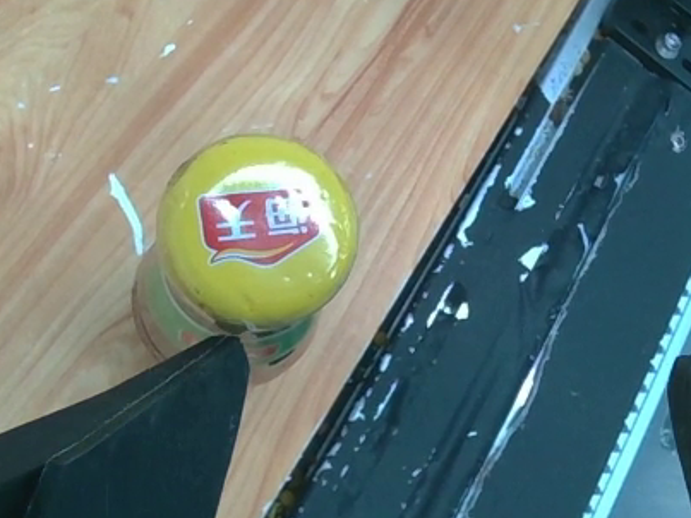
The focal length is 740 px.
### Need depth of the point at (331, 290) from the camera.
1: 12.8 cm
2: 20.8 cm
1: 12.8 cm

### Distance of the yellow-capped brown sauce bottle @ (254, 232) from camera < 5 cm?
1: No
2: Yes
1: No

### For this image, determine the depth of the point at (619, 265).
1: 20.8 cm
2: 34.8 cm
2: 34.8 cm

### If I'm looking through this camera, how far away is the point at (451, 517)?
1: 58.7 cm
2: 31.2 cm
2: 31.2 cm

### The point at (415, 126) or the point at (203, 503), which one's closer?
1: the point at (203, 503)
2: the point at (415, 126)
1: the point at (203, 503)

### what depth is the point at (324, 505) at
1: 64.8 cm
2: 44.4 cm
3: 94.6 cm
4: 30.4 cm
4: 30.4 cm

